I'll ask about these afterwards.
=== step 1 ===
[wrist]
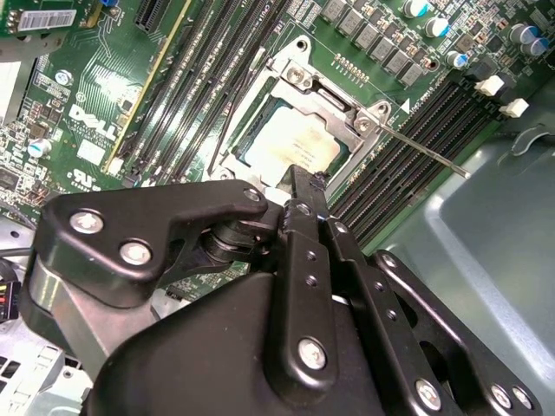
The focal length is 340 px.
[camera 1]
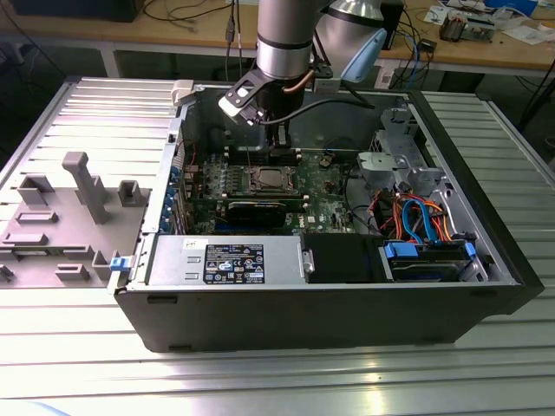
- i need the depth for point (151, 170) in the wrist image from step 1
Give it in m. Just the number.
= 0.197
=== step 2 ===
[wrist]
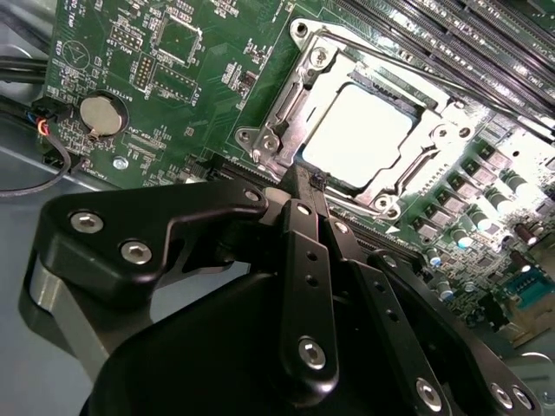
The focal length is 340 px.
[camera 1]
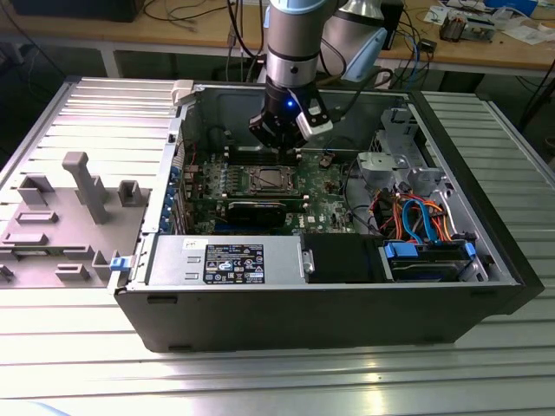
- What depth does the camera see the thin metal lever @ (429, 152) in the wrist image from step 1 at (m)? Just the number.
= 0.171
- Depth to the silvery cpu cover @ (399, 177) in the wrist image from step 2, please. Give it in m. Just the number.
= 0.179
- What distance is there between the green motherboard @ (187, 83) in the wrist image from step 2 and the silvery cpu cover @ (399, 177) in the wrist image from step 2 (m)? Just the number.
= 0.116
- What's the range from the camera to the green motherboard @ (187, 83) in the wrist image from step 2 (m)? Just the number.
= 0.161
